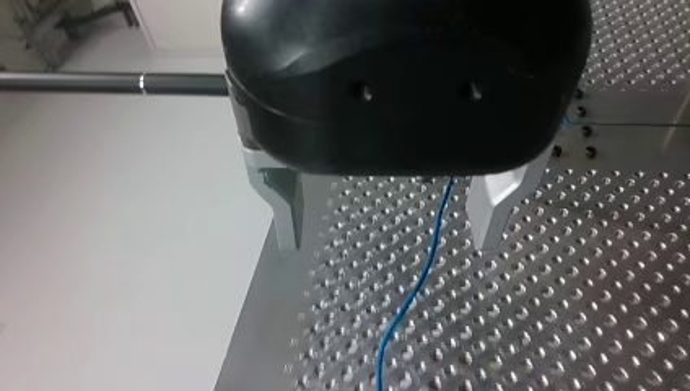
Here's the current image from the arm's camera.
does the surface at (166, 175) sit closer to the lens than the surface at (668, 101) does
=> no
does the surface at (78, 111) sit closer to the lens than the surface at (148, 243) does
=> no
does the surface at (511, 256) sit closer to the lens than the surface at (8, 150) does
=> yes
